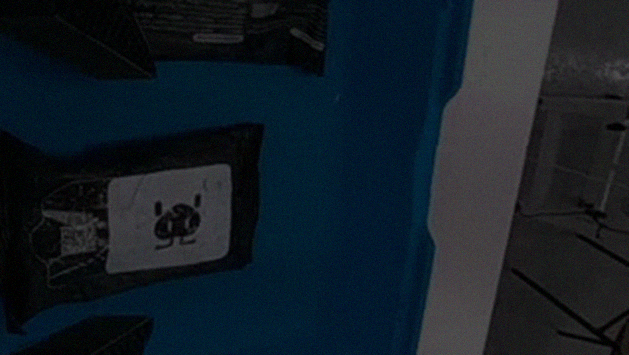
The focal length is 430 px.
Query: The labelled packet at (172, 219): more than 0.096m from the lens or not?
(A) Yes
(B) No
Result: A
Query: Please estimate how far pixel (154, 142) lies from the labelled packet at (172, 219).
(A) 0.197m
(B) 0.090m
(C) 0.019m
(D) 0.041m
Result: D
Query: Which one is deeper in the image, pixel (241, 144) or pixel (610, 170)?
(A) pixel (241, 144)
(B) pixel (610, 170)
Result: B
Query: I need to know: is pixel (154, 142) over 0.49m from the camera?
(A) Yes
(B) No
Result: B
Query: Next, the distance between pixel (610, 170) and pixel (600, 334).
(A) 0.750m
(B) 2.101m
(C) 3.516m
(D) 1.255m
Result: A
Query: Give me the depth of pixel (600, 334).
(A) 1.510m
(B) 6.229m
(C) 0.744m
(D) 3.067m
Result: A
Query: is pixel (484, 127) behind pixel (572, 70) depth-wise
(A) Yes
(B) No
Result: B
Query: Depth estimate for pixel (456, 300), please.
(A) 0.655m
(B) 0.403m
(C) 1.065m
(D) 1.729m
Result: B
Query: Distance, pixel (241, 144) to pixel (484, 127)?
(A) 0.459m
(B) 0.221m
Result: B
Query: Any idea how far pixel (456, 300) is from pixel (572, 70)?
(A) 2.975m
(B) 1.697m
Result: B
